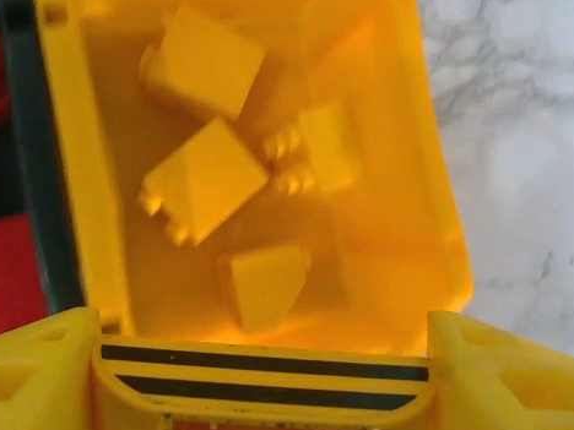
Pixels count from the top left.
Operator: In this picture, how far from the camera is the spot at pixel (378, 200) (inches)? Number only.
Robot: 7.5
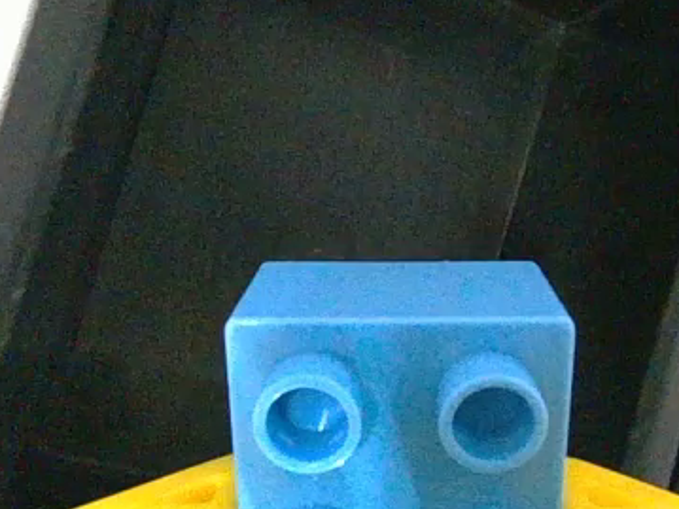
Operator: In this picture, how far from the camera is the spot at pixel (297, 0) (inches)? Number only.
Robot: 7.3
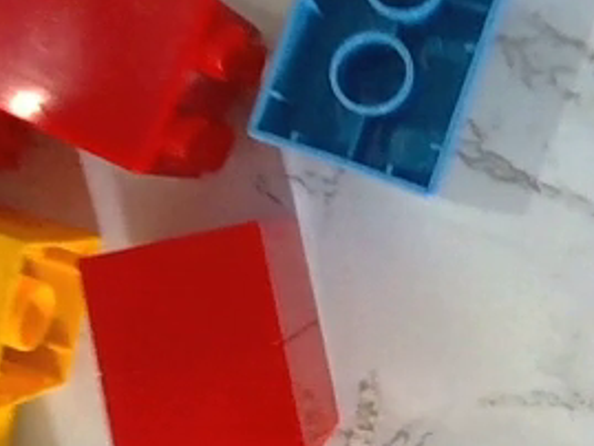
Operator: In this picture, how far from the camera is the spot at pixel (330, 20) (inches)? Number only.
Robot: 5.7
